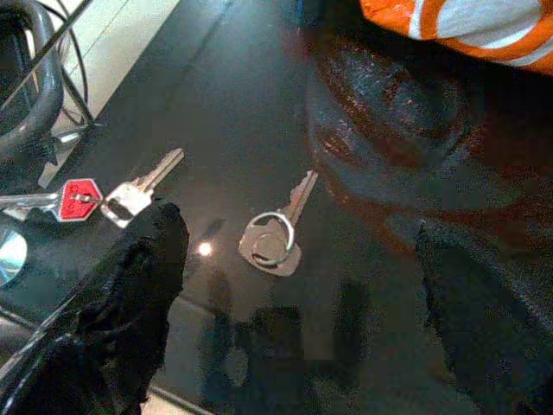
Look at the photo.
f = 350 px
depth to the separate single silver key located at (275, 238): 6 inches
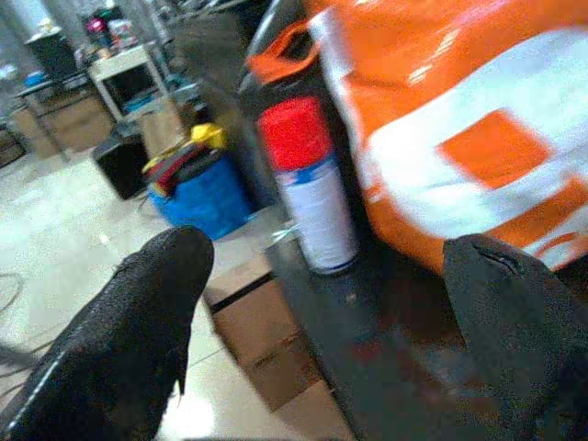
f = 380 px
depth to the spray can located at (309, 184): 14 inches
